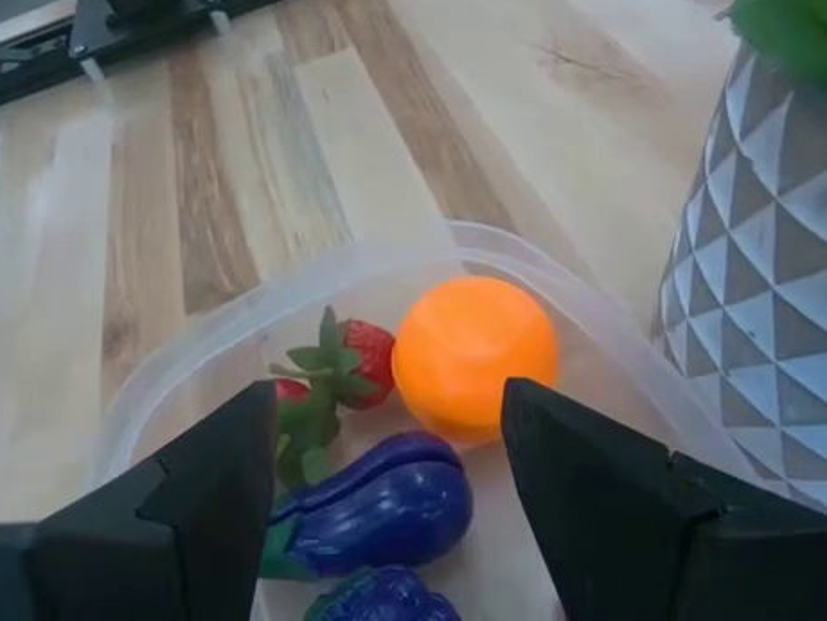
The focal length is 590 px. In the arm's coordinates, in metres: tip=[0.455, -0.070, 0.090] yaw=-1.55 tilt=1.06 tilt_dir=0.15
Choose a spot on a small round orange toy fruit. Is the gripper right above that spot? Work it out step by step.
Small round orange toy fruit: pixel (475, 355)
Where the gripper would land: (426, 518)
Offset right in the image ~ 0.019 m
Offset up in the image ~ 0.040 m
Image right, in the arm's axes = (cos(yaw), sin(yaw)) = (cos(-1.55), sin(-1.55)) = (0.021, -1.000)
Image up, in the arm's axes = (-sin(yaw), cos(yaw)) = (1.000, 0.021)
Move = offset right * image right + offset up * image up = 0.019 * (0.021, -1.000) + 0.040 * (1.000, 0.021) = (0.040, -0.018) m
New position = tip + move = (0.455, -0.070) + (0.040, -0.018) = (0.495, -0.088) m
Distance to move = sqrt(0.040**2 + (-0.018)**2) = 0.044 m
Lined up (within 0.02 m)? 0.044 >= 0.02, so no
